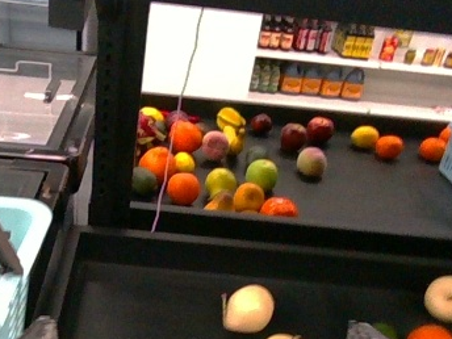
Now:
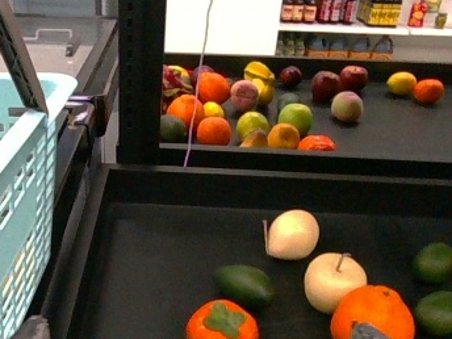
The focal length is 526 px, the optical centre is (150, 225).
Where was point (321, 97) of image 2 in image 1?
[288, 148]
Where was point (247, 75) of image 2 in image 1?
[220, 121]
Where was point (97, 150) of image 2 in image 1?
[71, 205]
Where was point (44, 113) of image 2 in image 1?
[20, 272]
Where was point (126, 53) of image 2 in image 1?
[102, 127]
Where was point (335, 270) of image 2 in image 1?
out of view
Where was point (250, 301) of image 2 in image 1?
out of view
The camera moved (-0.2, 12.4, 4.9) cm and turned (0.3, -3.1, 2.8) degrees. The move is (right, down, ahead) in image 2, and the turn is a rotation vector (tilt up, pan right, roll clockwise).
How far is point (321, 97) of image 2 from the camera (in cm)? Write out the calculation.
Same point in image 1: (288, 148)
Lens distortion: small
Corrected for the turn = (288, 148) rotated by (-0.3, 3.1, -2.8) degrees = (315, 142)
Disparity in y = 142 - 97 = 45 px
Pixels from centre = 142 - 225 = -83 px
Depth = (focal length * move down - pixels from centre * move ahead) / disparity = (526 * 12.4 - (-83) * 4.9) / 45 = (6522.4 - (-406.7)) / 45 = 6929.1 / 45 = 154.0 cm
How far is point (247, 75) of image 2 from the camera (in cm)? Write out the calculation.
Same point in image 1: (220, 121)
Lens distortion: small
Corrected for the turn = (220, 121) rotated by (-0.3, 3.1, -2.8) degrees = (244, 119)
Disparity in y = 119 - 75 = 44 px
Pixels from centre = 119 - 225 = -106 px
Depth = (focal length * move down - pixels from centre * move ahead) / disparity = (526 * 12.4 - (-106) * 4.9) / 44 = (6522.4 - (-519.4)) / 44 = 7041.8 / 44 = 160.0 cm
